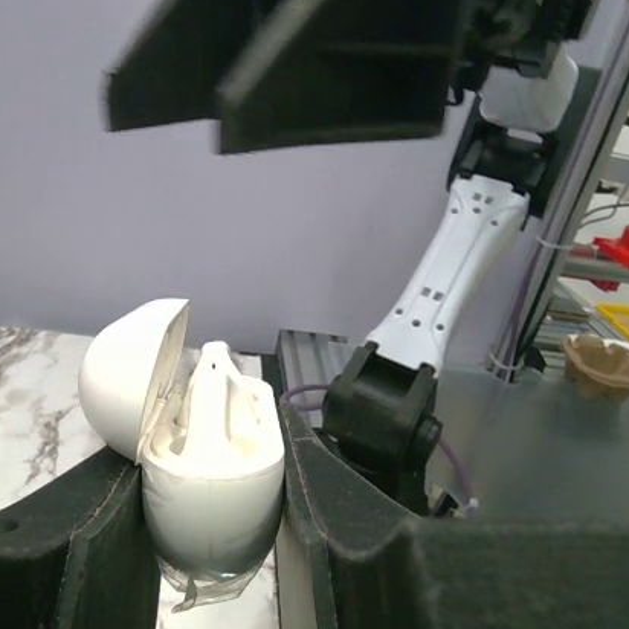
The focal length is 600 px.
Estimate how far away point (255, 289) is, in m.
0.753
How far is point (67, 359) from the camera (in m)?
0.669
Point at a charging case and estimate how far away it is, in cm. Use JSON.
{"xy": [203, 438], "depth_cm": 9.6}
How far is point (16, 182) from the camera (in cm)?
68.1
